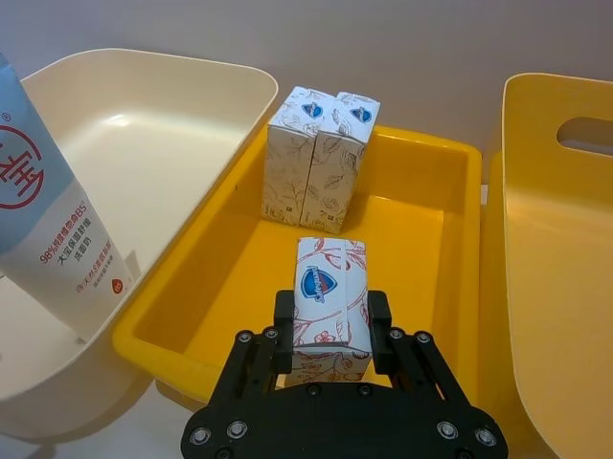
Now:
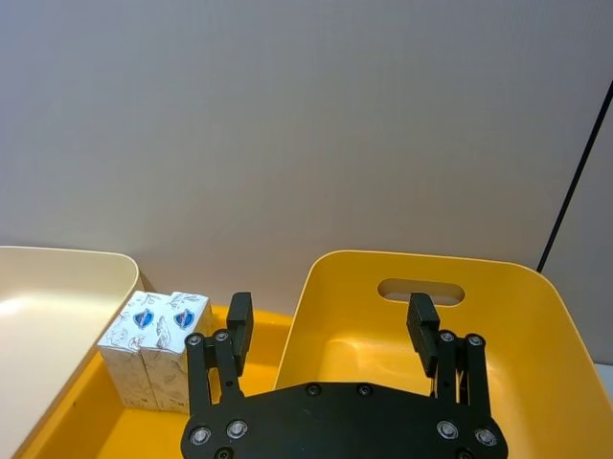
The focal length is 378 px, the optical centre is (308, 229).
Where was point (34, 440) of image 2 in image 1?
[204, 208]
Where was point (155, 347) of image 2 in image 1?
[337, 133]
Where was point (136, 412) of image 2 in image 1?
[273, 225]
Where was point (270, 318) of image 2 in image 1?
[439, 142]
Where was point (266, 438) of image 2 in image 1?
on the gripper
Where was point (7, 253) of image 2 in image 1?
[124, 57]
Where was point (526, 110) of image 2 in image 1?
out of view
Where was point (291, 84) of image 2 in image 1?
out of view
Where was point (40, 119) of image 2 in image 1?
out of view
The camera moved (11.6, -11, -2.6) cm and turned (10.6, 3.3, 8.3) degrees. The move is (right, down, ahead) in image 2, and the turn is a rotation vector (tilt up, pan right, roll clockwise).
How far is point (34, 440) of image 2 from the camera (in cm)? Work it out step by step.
In image 1: (204, 208)
Lens distortion: small
Without the rotation = (204, 208) rotated by (-10.6, -3.3, -8.3) degrees = (182, 296)
Parallax in x = 182 - 34 = 148 px
Pixels from centre = 182 - 308 = -126 px
Depth = (focal length * move right - pixels from centre * move ahead) / parallax = (378 * 11.6 - (-126) * (-2.6)) / 148 = (4384.8 - 327.6) / 148 = 4057.2 / 148 = 27.4 cm
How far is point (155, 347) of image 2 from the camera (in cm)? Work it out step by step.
In image 1: (337, 133)
Lens distortion: small
Without the rotation = (337, 133) rotated by (-10.6, -3.3, -8.3) degrees = (306, 203)
Parallax in x = 306 - 155 = 151 px
Pixels from centre = 306 - 308 = -2 px
Depth = (focal length * move right - pixels from centre * move ahead) / parallax = (378 * 11.6 - (-2) * (-2.6)) / 151 = (4384.8 - 5.2) / 151 = 4379.6 / 151 = 29.0 cm
